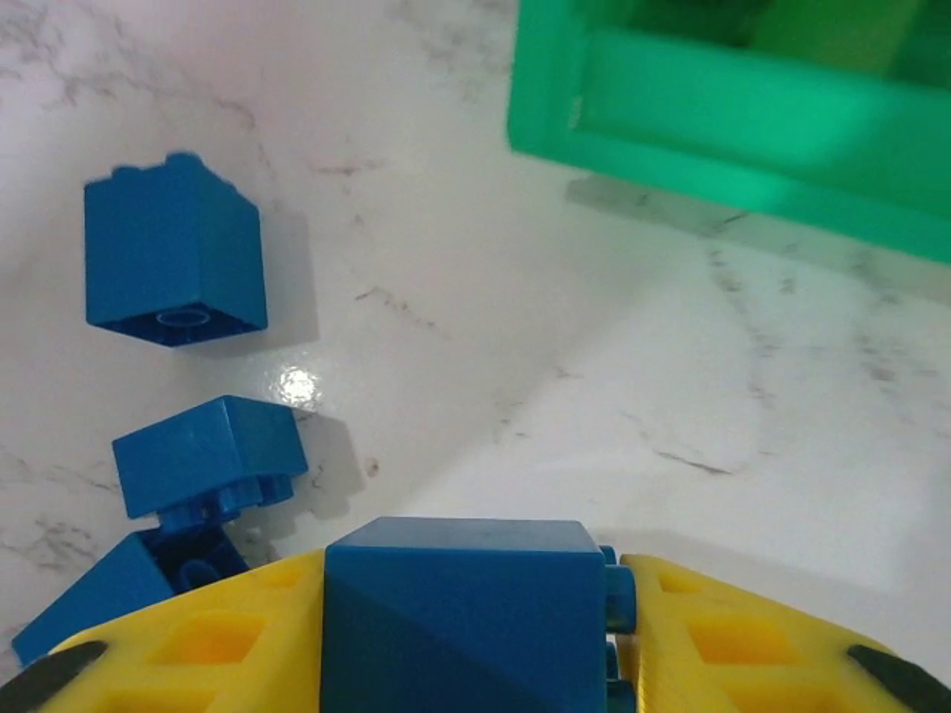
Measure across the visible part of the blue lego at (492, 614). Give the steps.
Physical size ≈ 3.7 cm
Edge pixels: (326, 614), (604, 614)
Apparent size = 604 − 326 = 278 px
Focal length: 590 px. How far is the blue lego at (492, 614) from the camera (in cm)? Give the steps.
Distance from the camera = focal length × physical size ÷ apparent size = 590 × 3.7 ÷ 278 = 7.9 cm
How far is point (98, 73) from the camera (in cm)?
19.4
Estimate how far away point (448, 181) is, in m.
0.166
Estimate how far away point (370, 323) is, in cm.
16.3
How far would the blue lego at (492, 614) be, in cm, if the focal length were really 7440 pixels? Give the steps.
Distance from the camera = focal length × physical size ÷ apparent size = 7440 × 3.7 ÷ 278 = 99.0 cm
